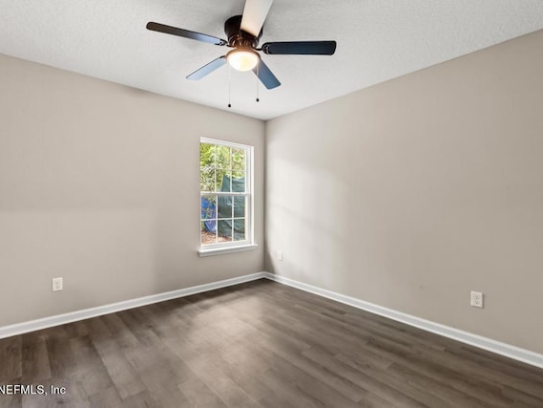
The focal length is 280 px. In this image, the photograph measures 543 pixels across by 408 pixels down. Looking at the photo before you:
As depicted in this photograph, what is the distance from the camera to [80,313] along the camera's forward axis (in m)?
2.78

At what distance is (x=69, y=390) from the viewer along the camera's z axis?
177 cm

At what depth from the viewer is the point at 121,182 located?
3.08 meters

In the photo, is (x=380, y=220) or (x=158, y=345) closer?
(x=158, y=345)

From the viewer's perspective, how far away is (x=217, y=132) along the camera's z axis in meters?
3.92

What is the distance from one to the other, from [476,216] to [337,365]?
5.68ft

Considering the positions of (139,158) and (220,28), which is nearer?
(220,28)

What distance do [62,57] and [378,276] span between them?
3.80m

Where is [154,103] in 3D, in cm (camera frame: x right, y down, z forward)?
(-141, -120, 331)

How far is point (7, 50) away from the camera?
7.69 feet

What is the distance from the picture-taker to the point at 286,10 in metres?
1.94

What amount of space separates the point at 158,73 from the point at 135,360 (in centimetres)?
262

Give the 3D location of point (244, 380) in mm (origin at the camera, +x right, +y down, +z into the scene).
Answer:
(-187, 1209, 1915)

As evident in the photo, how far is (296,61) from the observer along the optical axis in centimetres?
260

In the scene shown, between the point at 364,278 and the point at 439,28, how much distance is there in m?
2.44

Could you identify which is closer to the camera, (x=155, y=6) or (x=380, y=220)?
(x=155, y=6)

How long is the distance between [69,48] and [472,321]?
4187 mm

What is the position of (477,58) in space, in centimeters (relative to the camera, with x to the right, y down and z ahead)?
(177, -125, 248)

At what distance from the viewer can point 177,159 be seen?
11.5ft

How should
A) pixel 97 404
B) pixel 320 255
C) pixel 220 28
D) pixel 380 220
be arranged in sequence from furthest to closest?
pixel 320 255
pixel 380 220
pixel 220 28
pixel 97 404

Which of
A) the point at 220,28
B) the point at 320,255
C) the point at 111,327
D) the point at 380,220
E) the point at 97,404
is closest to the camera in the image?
the point at 97,404

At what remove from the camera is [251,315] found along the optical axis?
9.81ft

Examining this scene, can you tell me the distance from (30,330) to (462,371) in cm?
365
